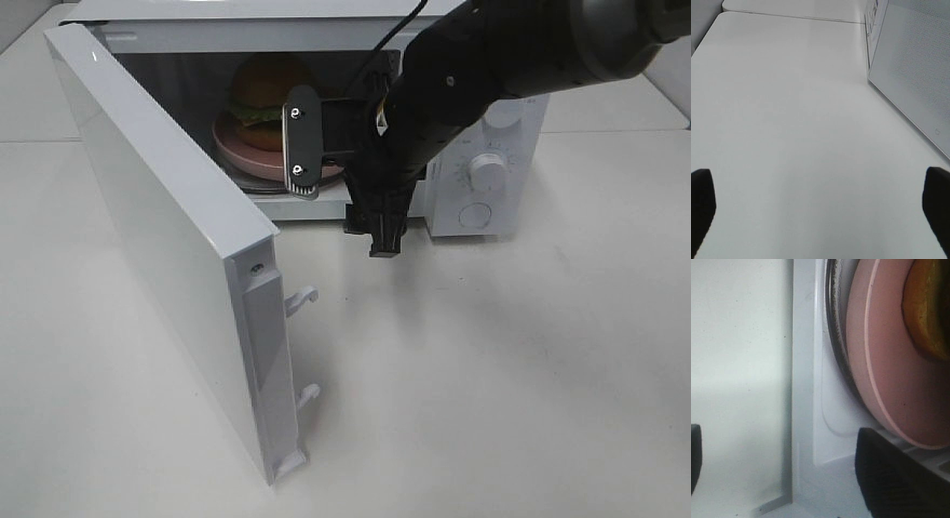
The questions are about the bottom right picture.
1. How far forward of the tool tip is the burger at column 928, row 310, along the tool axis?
Around 10.9 cm
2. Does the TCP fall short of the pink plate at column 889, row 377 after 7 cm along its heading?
Yes
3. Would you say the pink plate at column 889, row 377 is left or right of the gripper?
Right
